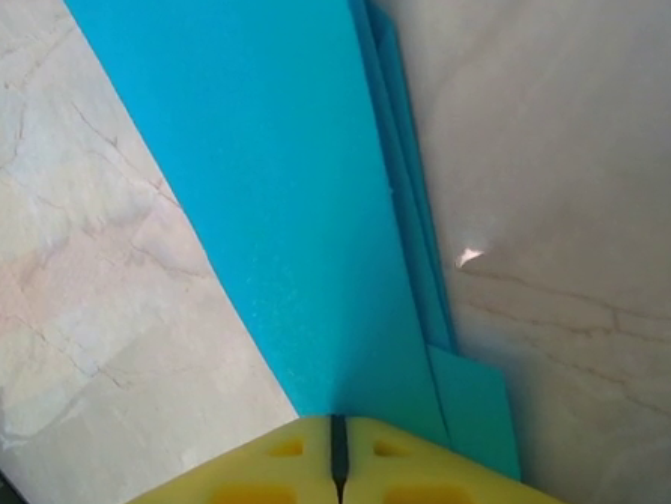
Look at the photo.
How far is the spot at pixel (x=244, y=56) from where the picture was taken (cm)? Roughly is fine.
It's roughly 8 centimeters from the lens.
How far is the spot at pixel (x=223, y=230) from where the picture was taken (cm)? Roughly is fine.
It's roughly 9 centimeters from the lens.
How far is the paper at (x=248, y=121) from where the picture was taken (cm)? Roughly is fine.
It's roughly 8 centimeters from the lens.
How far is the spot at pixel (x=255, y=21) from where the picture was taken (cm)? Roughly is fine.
It's roughly 7 centimeters from the lens.
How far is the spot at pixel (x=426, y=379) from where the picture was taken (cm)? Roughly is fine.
It's roughly 8 centimeters from the lens.
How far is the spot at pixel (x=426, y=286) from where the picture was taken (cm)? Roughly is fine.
It's roughly 7 centimeters from the lens.
